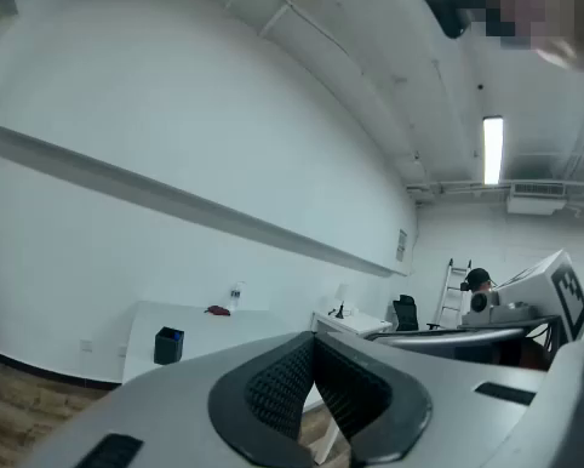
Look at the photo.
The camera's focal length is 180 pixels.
Query: Range to the point at x=202, y=133? I need it in meters.
Result: 0.84 meters
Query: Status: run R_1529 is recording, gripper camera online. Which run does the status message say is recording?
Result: R_1529
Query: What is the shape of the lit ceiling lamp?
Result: Rectangular
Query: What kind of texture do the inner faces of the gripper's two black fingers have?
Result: They have a bumpy, grid-like texture.
Query: the depth at the point at x=378, y=182? I need it in meters.
Result: 2.01 meters
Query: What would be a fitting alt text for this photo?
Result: A wide-angle view past a black two-fingered gripper into a white-walled room with white tables and a ladder.
